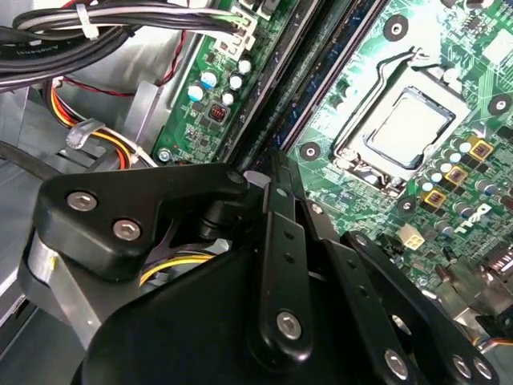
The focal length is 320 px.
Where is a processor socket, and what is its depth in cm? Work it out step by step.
Position in the image: (410, 112)
Edges: (354, 174), (434, 77)
Span in pixels = √((434 − 354)² + (174 − 77)²) = 126 px
Real span ≈ 6.5 cm
Depth = focal length × real span / span in pixels = 320 × 6.5 / 126 = 16.5 cm
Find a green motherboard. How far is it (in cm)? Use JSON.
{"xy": [425, 180], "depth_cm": 19.1}
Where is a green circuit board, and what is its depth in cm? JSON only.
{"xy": [458, 38], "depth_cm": 15.6}
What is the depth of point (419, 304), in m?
0.10
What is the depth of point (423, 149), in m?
0.18
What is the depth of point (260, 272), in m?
0.08
